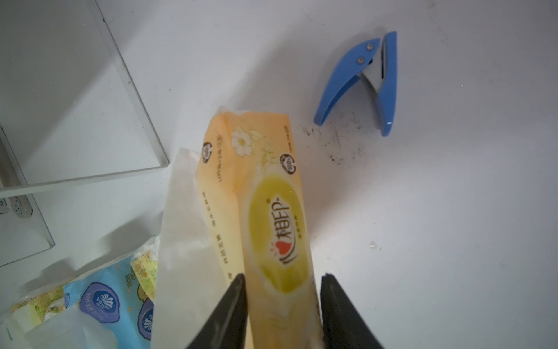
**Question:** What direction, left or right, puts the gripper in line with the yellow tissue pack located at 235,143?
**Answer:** Easy: left.

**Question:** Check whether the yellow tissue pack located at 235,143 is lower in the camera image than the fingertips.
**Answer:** No.

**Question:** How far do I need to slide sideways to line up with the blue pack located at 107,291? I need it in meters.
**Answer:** Maybe 0.170 meters to the left.

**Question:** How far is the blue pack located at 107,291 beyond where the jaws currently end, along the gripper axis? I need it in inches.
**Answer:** 2.3 inches more.

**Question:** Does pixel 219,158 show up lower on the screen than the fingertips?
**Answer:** No.

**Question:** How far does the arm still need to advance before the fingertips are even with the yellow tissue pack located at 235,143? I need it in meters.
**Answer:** 0.021 meters along the approach axis.

